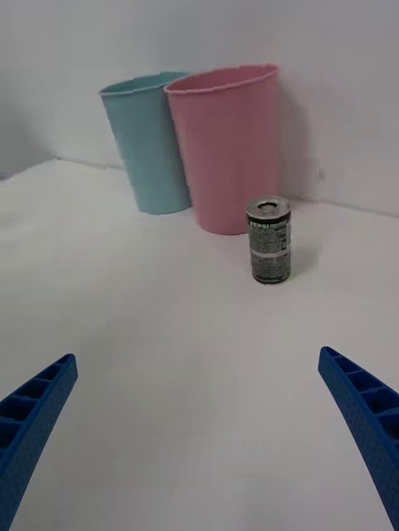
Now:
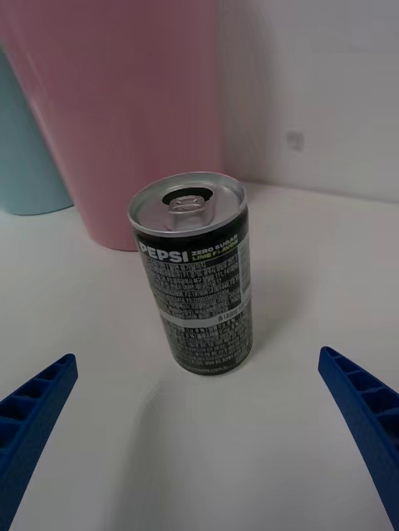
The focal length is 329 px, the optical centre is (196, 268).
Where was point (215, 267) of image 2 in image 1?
[277, 231]
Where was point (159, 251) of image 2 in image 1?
[258, 224]
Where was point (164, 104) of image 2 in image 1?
[253, 161]
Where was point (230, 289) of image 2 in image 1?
[282, 241]
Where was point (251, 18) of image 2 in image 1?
[298, 113]
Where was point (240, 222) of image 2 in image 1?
[288, 215]
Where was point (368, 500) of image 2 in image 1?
[331, 319]
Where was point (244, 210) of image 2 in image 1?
[289, 211]
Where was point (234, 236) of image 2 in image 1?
[285, 220]
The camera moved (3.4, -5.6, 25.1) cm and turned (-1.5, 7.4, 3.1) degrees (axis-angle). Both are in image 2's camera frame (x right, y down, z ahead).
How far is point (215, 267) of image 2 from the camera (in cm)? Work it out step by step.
Match in image 1: (277, 231)
Lens distortion: small
Without the rotation = (277, 231) rotated by (1.5, -7.4, -3.1) degrees = (231, 220)
Disparity in y = 220 - 267 = -47 px
Pixels from centre = 220 - 268 = -48 px
Depth = (focal length × move down - pixels from centre × move ahead) / disparity = (329 × (-5.6) - (-48) × 25.1) / (-47) = (-1842.4 - (-1204.8)) / (-47) = -637.6 / (-47) = 13.6 cm
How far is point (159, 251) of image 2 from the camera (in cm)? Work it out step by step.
Match in image 1: (258, 224)
Lens distortion: small
Without the rotation = (258, 224) rotated by (1.5, -7.4, -3.1) degrees = (212, 214)
Disparity in x = 212 - 159 = 53 px
Pixels from centre = 212 - 196 = 16 px
Depth = (focal length × move right - pixels from centre × move ahead) / disparity = (329 × 3.4 - 16 × 25.1) / 53 = (1118.6 - 401.6) / 53 = 717 / 53 = 13.5 cm
